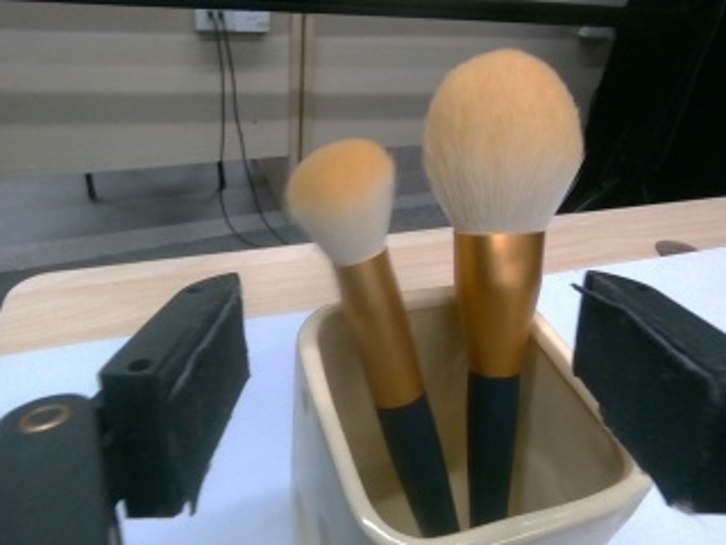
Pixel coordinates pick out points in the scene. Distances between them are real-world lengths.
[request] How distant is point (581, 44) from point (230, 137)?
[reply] 1.19 metres.
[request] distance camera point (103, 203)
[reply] 1.59 metres.
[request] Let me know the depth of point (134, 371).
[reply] 0.06 metres.
